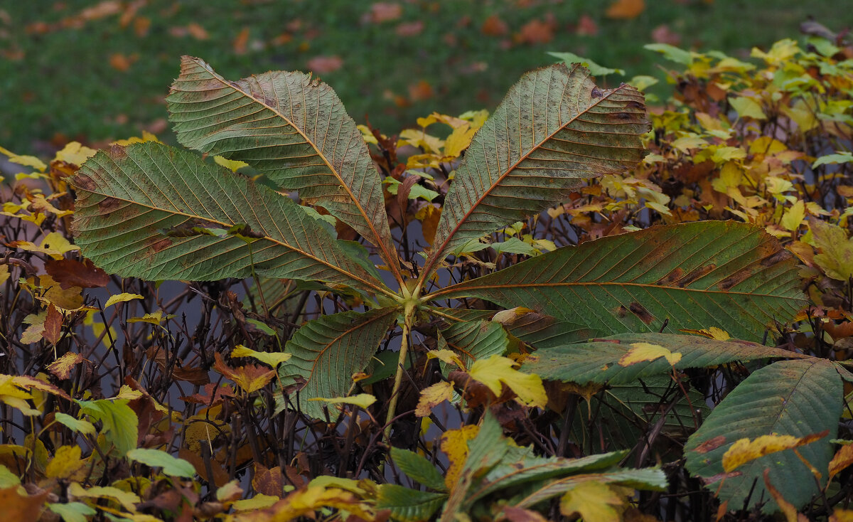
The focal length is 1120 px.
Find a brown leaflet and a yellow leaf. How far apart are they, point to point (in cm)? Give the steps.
Brown leaflet: pixel (76, 274), depth: about 66.2 cm
Yellow leaf: pixel (762, 448), depth: about 49.9 cm
Gap in the image plane: about 36.5 cm
Depth gap = 66.2 - 49.9 = 16.3 cm
Straight-line distance = sqrt(gap in the image plane^2 + depth gap^2) = sqrt(36.5^2 + 16.3^2) = 40.0 cm
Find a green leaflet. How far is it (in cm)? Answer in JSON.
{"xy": [656, 282], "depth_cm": 60.2}
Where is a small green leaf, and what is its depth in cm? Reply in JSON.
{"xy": [162, 461], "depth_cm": 49.0}
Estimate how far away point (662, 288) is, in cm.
60.0
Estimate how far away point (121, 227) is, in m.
0.612
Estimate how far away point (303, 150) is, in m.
0.644
